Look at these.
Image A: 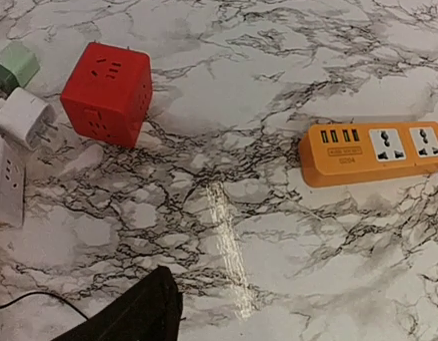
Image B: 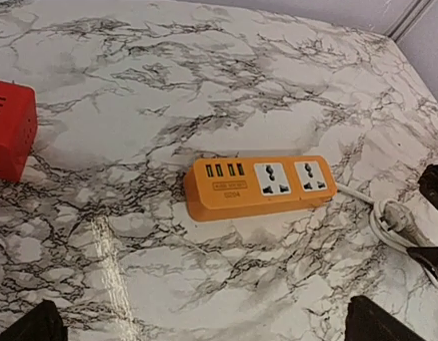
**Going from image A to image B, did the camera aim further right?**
yes

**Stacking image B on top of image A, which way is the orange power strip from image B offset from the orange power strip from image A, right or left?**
left

